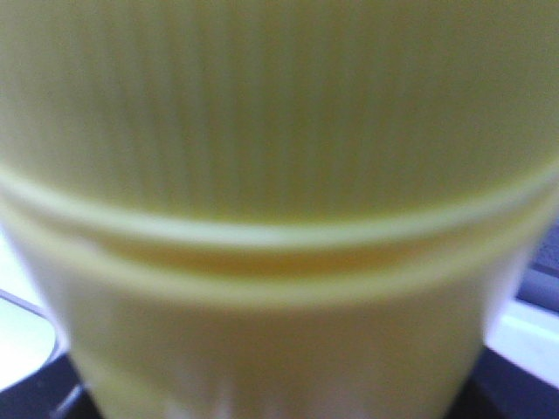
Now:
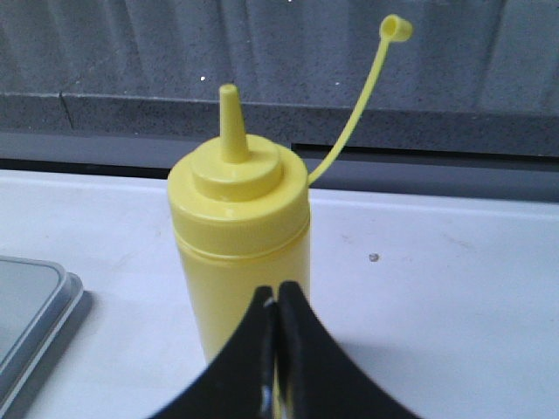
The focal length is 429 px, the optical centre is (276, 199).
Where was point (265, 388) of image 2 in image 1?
on the gripper
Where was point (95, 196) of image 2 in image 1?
hidden
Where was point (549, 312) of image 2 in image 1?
out of view
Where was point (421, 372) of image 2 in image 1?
out of view
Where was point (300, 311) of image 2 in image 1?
on the gripper
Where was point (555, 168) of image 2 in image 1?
out of view
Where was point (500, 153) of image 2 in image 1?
out of view
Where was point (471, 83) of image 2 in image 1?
out of view
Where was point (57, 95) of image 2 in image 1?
hidden
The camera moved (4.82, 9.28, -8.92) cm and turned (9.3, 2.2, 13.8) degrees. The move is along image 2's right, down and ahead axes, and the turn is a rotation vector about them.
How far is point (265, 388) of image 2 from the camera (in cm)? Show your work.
Match in image 1: it moves with the camera, so can't triangulate
Estimated depth ≈ 7.0 cm
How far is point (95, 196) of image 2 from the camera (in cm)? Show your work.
Match in image 1: hidden, so can't triangulate
Estimated depth ≈ 45.1 cm
